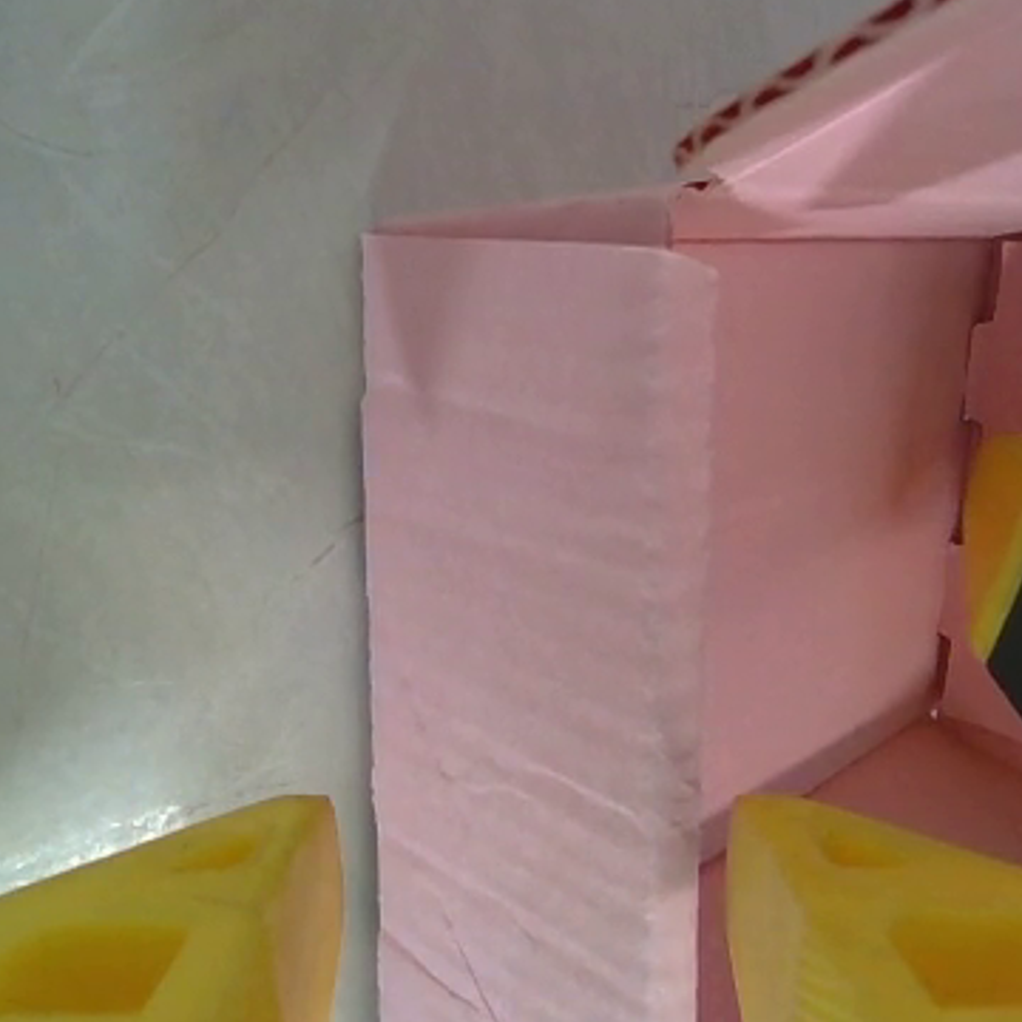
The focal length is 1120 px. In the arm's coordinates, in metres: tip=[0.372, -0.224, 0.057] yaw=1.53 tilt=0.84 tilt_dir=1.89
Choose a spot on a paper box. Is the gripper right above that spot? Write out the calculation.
Paper box: pixel (674, 418)
Going straight down, the gripper lands at: (280, 725)
Offset right in the image ≈ 0.007 m
Offset up in the image ≈ 0.037 m
Image right, in the arm's axes = (cos(yaw), sin(yaw)) = (cos(1.53), sin(1.53)) = (0.041, 0.999)
Image up, in the arm's axes = (-sin(yaw), cos(yaw)) = (-0.999, 0.041)
Move = offset right × image right + offset up × image up = 0.007 × (0.041, 0.999) + 0.037 × (-0.999, 0.041) = (-0.037, 0.009) m
New position = tip + move = (0.372, -0.224) + (-0.037, 0.009) = (0.335, -0.215) m
Length of the move = √((-0.037)² + 0.009²) = 0.038 m
Lined up (within 0.02 m)? 0.038 ≥ 0.02, so no
